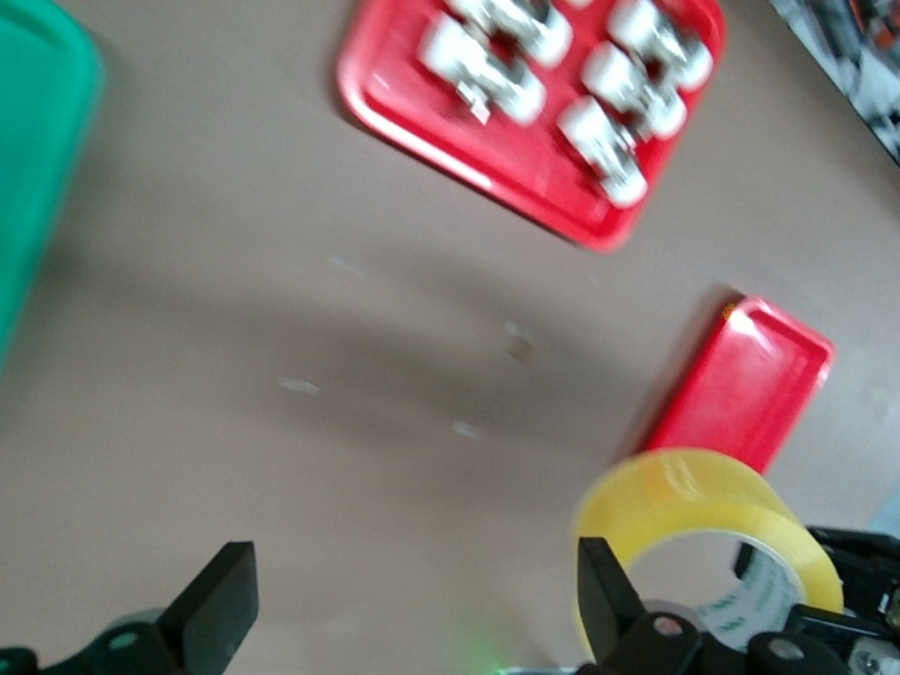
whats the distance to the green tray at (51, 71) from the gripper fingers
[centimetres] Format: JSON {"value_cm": 42.0}
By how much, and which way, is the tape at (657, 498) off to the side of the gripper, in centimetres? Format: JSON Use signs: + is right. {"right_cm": 12.1}
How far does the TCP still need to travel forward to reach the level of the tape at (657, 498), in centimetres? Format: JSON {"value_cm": 13.1}
